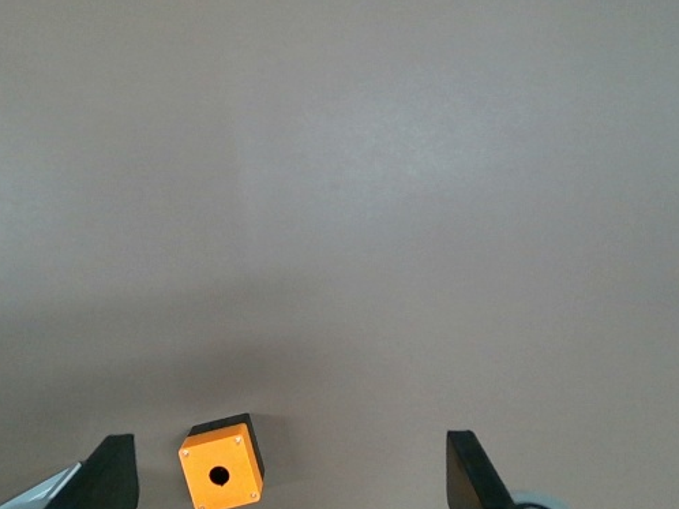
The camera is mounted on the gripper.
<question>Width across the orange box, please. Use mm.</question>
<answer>Looks like 83 mm.</answer>
